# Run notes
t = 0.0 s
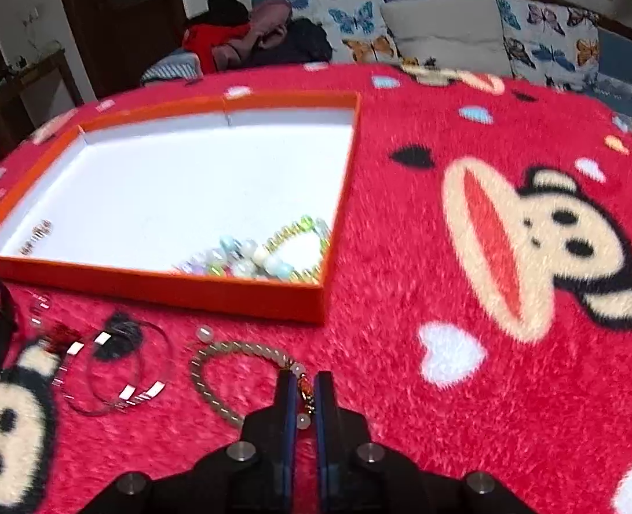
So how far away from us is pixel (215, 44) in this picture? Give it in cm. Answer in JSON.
{"result_cm": 120.9}
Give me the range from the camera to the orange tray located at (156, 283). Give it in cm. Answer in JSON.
{"result_cm": 15.5}
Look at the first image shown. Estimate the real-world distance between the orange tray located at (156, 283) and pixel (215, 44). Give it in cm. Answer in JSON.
{"result_cm": 140.9}
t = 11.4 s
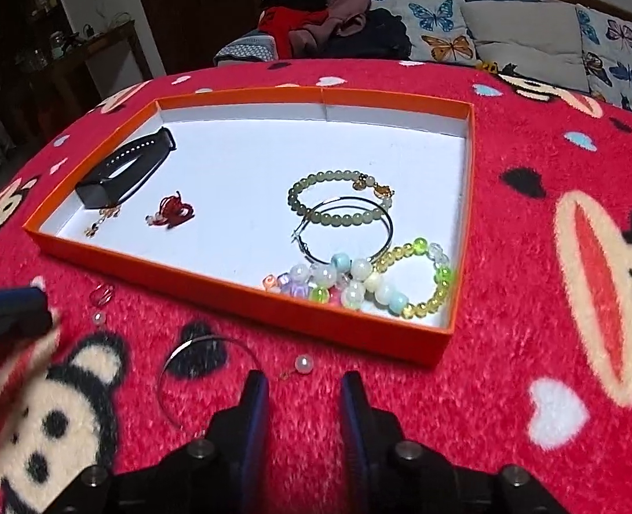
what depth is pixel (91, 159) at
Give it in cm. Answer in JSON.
{"result_cm": 26.4}
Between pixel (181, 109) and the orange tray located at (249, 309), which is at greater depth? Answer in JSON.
{"result": "pixel (181, 109)"}
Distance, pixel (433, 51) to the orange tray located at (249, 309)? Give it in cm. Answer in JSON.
{"result_cm": 152.4}
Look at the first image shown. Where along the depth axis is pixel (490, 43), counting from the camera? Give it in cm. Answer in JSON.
{"result_cm": 130.7}
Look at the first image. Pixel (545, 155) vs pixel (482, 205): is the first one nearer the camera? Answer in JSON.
{"result": false}
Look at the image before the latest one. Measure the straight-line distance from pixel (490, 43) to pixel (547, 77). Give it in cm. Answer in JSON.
{"result_cm": 30.7}
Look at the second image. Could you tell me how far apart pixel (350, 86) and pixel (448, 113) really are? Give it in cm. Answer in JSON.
{"result_cm": 13.7}
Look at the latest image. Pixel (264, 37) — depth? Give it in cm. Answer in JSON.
{"result_cm": 117.2}
